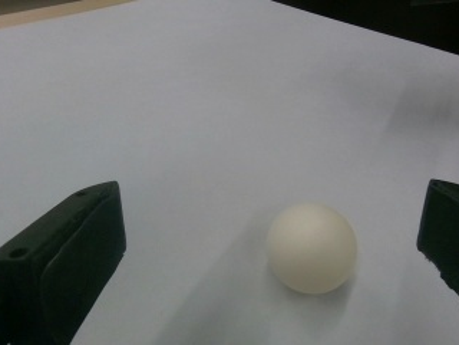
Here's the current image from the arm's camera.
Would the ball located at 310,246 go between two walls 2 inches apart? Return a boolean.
true

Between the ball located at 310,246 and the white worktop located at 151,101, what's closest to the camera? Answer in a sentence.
The ball is in front.

